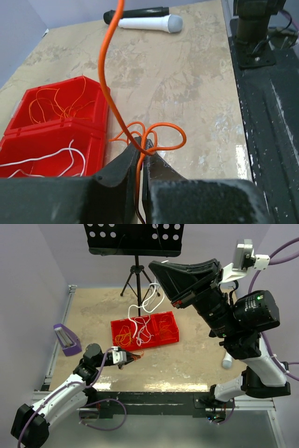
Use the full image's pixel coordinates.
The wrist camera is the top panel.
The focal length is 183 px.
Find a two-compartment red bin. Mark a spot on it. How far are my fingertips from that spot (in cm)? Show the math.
Where the fingertips would meet: at (142, 143), depth ≈ 14.8 cm
Two-compartment red bin: at (96, 151), depth ≈ 31.4 cm
Ahead = object depth − fingertip depth = 31.4 − 14.8 = 16.6 cm
Right of the fingertips ≈ -8.9 cm
Down from the fingertips ≈ 4.2 cm
Straight-line distance = √(ahead² + right² + down²) = √(16.6² + (-8.9)² + 4.2²) = 19.3 cm
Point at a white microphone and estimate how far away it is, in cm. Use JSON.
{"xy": [149, 23], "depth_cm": 55.9}
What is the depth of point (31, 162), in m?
0.37
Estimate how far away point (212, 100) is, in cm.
36.8
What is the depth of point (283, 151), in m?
0.28
